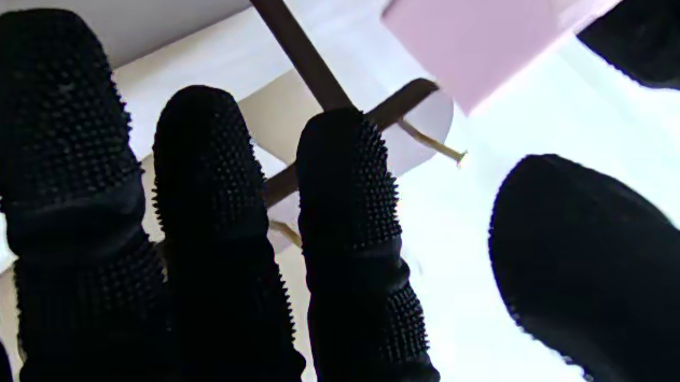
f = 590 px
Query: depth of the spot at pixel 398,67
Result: 23.2 in
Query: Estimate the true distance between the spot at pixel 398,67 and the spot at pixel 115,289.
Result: 21.3 in
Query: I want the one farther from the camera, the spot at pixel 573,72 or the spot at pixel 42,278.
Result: The spot at pixel 573,72
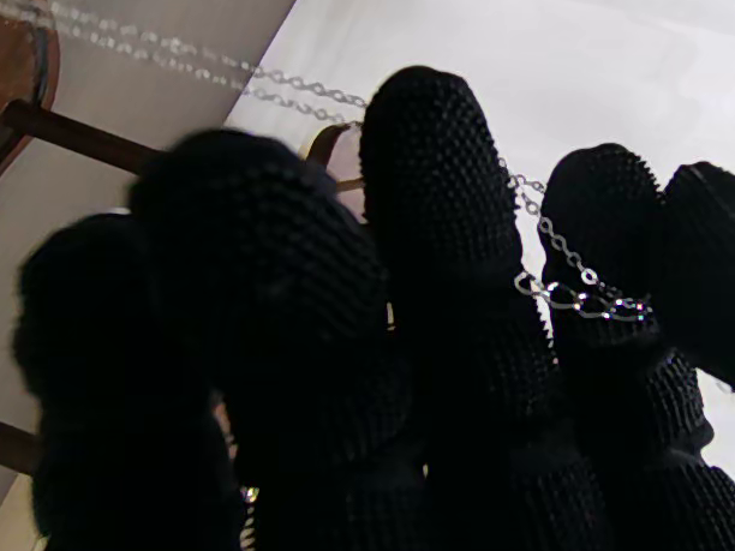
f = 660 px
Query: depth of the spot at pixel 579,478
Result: 3.4 in
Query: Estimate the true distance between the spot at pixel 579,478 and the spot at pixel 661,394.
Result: 1.0 in
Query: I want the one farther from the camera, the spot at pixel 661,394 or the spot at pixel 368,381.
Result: The spot at pixel 661,394
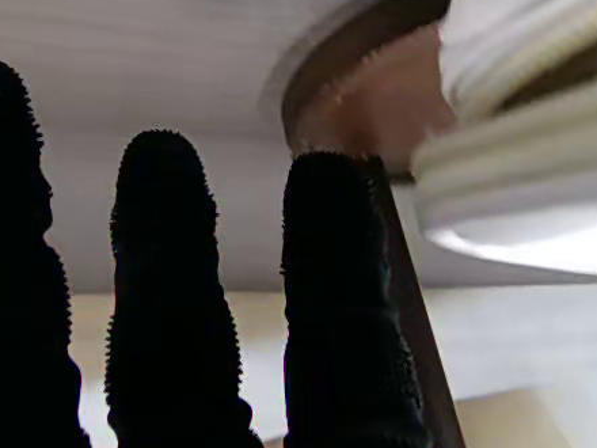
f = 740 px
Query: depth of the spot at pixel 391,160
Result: 11.2 in
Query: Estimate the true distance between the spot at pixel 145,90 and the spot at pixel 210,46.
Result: 1.1 in
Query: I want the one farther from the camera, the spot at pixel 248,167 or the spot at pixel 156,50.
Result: The spot at pixel 248,167
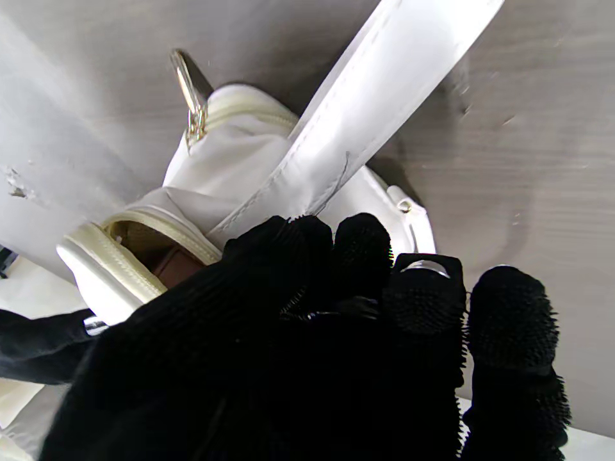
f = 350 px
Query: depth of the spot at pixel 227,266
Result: 3.7 in
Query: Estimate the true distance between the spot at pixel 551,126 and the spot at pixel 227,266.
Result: 4.9 in
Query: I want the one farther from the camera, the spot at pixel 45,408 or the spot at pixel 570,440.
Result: The spot at pixel 45,408
